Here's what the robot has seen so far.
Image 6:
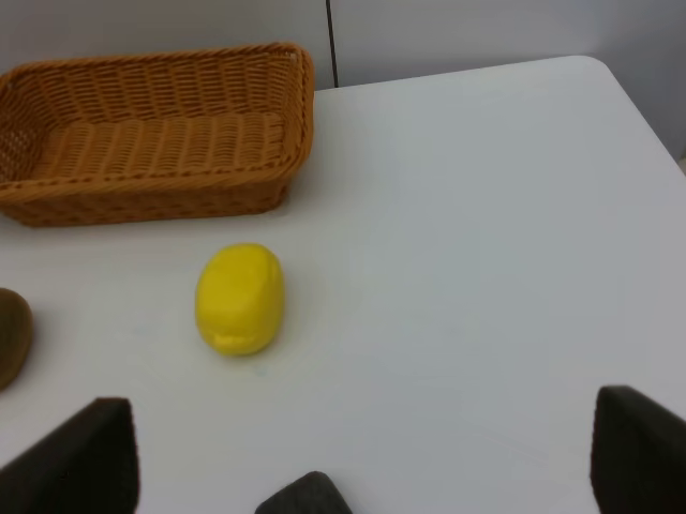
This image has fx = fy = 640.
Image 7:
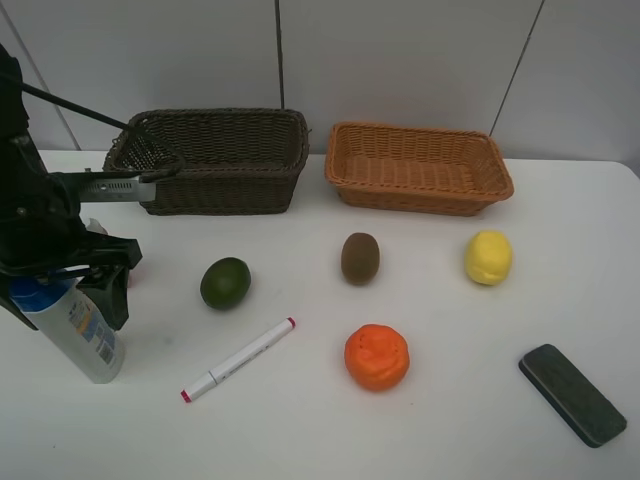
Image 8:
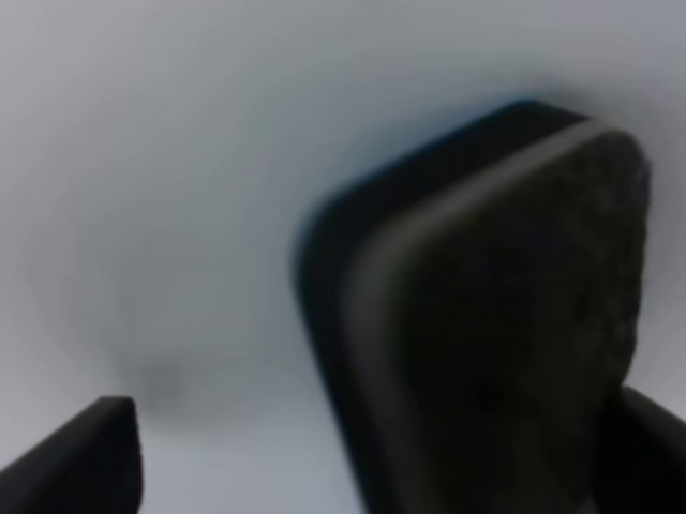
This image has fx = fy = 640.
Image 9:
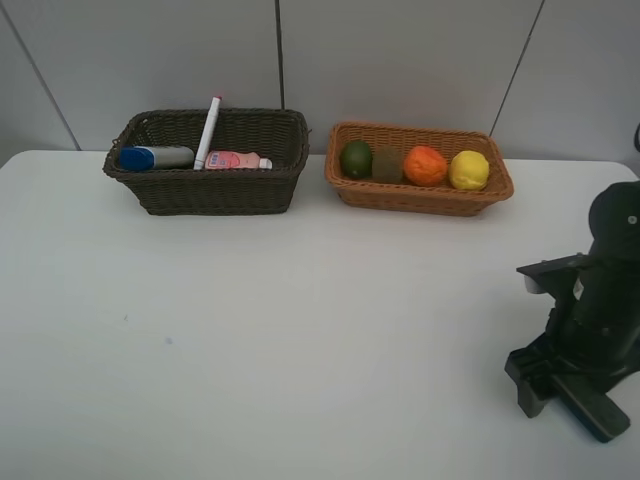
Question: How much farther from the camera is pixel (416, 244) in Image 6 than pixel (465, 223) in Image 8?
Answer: 0.425 meters

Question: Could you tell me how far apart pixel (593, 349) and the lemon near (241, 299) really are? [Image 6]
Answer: 0.238 meters

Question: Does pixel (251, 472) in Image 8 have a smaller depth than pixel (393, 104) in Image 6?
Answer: yep

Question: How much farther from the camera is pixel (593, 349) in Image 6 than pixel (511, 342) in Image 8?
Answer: 0.343 meters

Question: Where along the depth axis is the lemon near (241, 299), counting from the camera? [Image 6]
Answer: 0.419 meters

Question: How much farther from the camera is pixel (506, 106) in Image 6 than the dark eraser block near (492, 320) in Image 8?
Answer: 0.537 meters

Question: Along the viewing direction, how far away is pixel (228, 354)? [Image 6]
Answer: 0.431 meters

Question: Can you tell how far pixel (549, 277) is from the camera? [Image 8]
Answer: 0.095 meters

